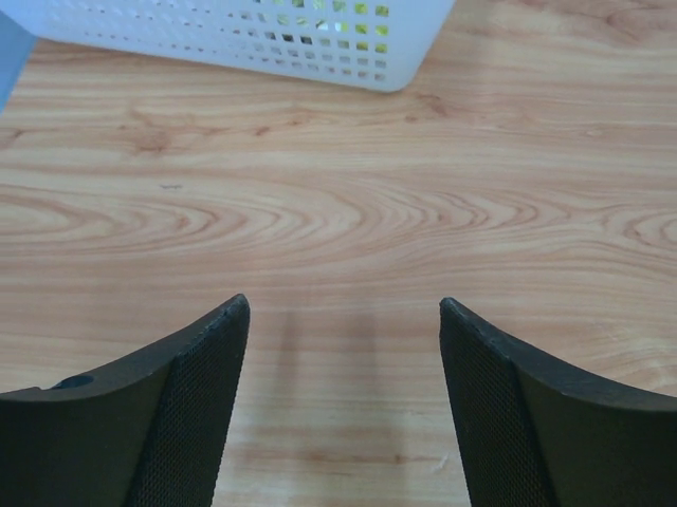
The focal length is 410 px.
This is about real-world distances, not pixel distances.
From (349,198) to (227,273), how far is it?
0.266 ft

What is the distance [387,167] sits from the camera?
0.251 meters

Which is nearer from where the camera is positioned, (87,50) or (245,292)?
(245,292)

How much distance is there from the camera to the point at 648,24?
0.301 m

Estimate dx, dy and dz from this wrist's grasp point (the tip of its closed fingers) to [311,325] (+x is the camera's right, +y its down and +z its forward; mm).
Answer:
(-16, 15, 62)

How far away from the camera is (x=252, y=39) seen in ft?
0.774

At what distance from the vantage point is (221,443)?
0.121 metres

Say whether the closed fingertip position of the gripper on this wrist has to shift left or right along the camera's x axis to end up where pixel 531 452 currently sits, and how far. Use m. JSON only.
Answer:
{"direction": "right", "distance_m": 0.036}

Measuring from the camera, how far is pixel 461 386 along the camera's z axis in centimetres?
12.2

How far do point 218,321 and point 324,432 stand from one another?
0.321 feet

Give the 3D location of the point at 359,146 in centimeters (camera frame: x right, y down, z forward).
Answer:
(0.8, -6.9, 25.8)

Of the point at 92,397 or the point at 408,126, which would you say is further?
the point at 408,126

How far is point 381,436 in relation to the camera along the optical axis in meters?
0.189

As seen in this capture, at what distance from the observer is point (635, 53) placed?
29.0 centimetres

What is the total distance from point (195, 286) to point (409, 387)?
0.403ft

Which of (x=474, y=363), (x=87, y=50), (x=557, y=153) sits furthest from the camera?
(x=87, y=50)

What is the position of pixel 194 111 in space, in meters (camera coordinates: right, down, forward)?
(-0.100, -0.096, 0.271)

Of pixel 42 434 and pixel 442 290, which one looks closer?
pixel 42 434

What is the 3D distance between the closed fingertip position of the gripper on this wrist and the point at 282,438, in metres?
0.080

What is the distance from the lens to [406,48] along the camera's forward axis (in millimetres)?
225

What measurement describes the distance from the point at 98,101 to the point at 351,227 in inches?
7.72

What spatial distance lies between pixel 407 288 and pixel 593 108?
0.182 metres

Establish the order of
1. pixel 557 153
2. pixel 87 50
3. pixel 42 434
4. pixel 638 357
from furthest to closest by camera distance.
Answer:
1. pixel 87 50
2. pixel 557 153
3. pixel 638 357
4. pixel 42 434

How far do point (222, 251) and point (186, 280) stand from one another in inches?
0.96

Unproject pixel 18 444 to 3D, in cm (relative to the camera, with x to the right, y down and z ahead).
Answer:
(-4.0, 2.3, 5.0)

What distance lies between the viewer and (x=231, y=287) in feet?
0.722

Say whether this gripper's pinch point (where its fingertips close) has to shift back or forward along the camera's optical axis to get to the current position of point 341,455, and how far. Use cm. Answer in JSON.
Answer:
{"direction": "forward", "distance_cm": 3.7}
